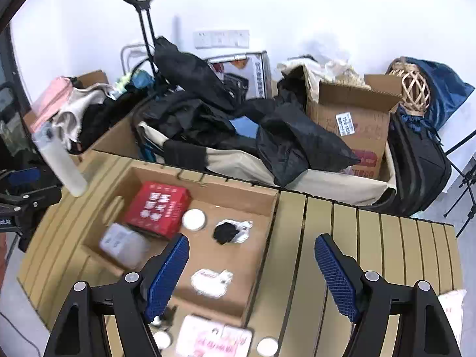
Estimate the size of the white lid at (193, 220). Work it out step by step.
True size ≈ 4.6 cm
Opposite edges: (181, 220), (206, 220)
Size in pixels = 206 - 181 = 25 px
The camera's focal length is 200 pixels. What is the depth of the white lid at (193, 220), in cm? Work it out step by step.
Distance from the camera = focal length · true size / size in pixels = 200 · 4.6 / 25 = 36.8 cm
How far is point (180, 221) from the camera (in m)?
0.36
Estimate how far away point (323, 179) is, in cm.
43.0
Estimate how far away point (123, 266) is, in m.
0.28
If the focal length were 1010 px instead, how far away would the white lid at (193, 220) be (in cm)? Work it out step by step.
Distance from the camera = focal length · true size / size in pixels = 1010 · 4.6 / 25 = 185.8 cm
